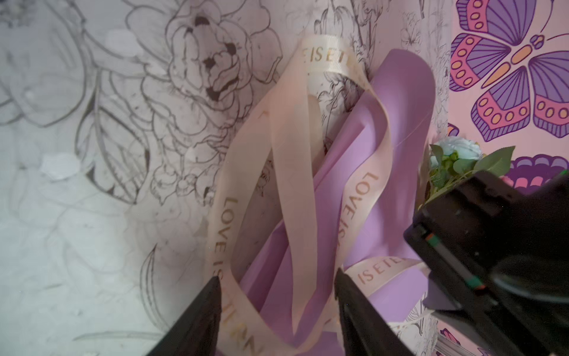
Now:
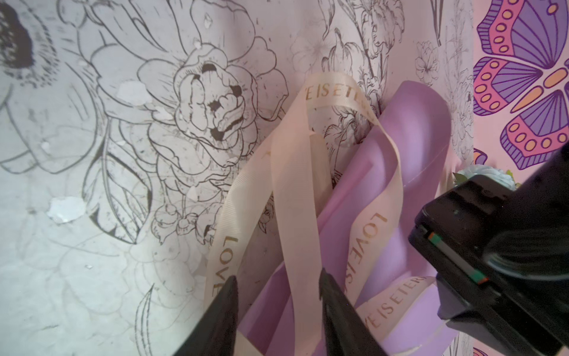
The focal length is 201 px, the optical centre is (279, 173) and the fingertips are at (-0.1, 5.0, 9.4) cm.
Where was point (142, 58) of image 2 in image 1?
[130, 4]
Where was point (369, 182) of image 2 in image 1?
[360, 147]
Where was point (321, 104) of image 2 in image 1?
[314, 69]
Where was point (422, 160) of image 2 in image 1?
[406, 128]
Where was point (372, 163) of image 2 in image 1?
[364, 127]
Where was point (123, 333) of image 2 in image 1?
[129, 291]
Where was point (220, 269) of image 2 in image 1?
[222, 229]
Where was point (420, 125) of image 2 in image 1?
[407, 95]
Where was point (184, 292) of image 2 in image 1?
[187, 252]
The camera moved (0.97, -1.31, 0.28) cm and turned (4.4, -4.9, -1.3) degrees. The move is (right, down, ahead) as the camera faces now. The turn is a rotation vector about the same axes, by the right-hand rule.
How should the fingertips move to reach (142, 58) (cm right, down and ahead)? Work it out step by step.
Same point in image 1: (130, 4)
Lens distortion: small
Without the rotation = (130, 4) rotated by (-4.4, 4.9, 1.3) degrees = (166, 34)
Disparity in x = 166 - 142 = 24 px
Pixels from centre = 166 - 279 = -113 px
Depth = (focal length × move right - pixels from centre × move ahead) / disparity = (201 × 0.97 - (-113) × 0.28) / 24 = (194.97 - (-31.64)) / 24 = 226.61 / 24 = 9.4 cm
Right of the camera ≈ -6.4 cm
Down from the camera ≈ -5.1 cm
From the fingertips = (right, down, depth) - fingertips = (-6.4, -5.1, 9.4) - (-0.1, 5.0, 9.4) = (-6.3, -10.1, 0.0) cm
Would closing now pinch that exact spot? no
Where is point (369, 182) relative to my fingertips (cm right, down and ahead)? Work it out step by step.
Same point in image 1: (360, 147)
Lens distortion: small, but non-square pixels can throw off triangulation
Estimated depth ≈ 14.1 cm
Right of the camera = (x - centre x) × depth / focal length = (369 - 279) × 14.1 / 201 = 6.3 cm
Down from the camera = (y - centre y) × depth / focal length = (182 - 173) × 14.1 / 201 = 0.6 cm
From the fingertips = (right, down, depth) - fingertips = (6.3, 0.6, 14.1) - (-0.1, 5.0, 9.4) = (6.4, -4.4, 4.7) cm
Would closing now pinch that exact spot? no
